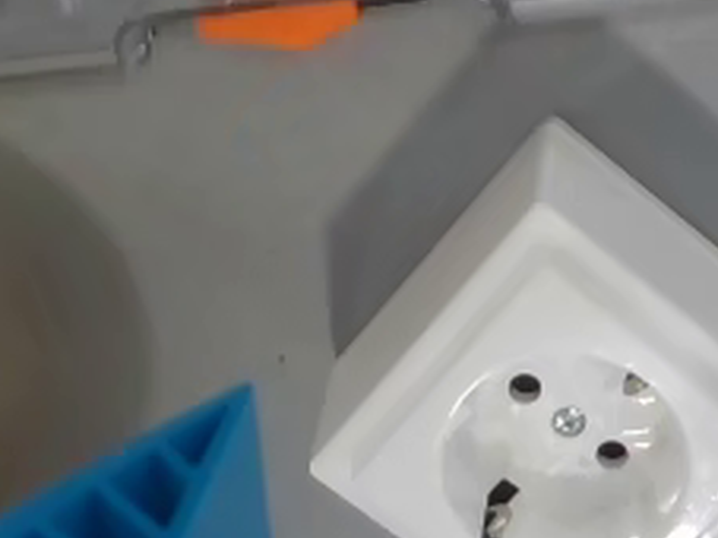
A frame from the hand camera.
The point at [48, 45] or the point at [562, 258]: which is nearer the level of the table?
It's the point at [48, 45].
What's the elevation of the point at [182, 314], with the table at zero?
Its height is 0mm.
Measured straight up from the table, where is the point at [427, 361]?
It's 46mm up.
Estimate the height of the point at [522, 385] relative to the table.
Its height is 32mm.
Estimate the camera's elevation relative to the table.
The camera is at 322mm.
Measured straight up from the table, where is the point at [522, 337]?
It's 47mm up.
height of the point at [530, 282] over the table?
Its height is 46mm.
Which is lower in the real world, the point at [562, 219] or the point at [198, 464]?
The point at [562, 219] is lower.
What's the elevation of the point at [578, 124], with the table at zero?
It's 0mm up.
